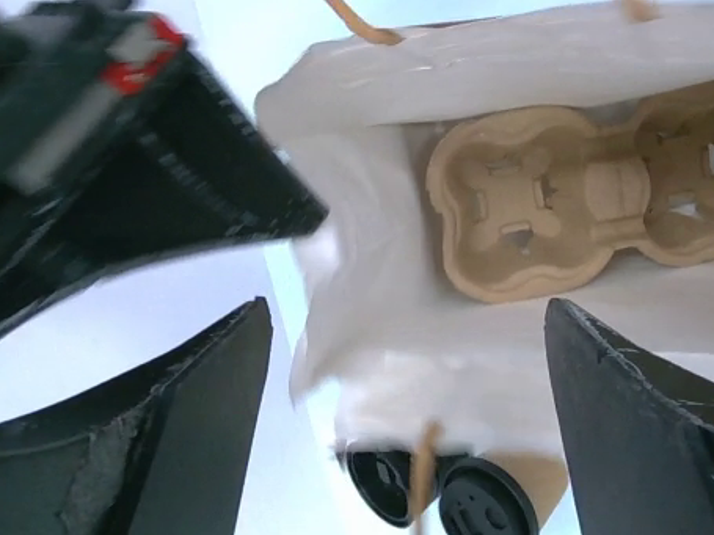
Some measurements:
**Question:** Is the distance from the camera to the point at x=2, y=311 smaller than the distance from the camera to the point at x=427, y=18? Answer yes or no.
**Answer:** yes

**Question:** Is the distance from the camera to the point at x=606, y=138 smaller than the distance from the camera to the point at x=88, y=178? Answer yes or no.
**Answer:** no

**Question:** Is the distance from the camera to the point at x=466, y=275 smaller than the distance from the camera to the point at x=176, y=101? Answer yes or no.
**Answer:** no

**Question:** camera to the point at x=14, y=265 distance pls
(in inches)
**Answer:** 6.1

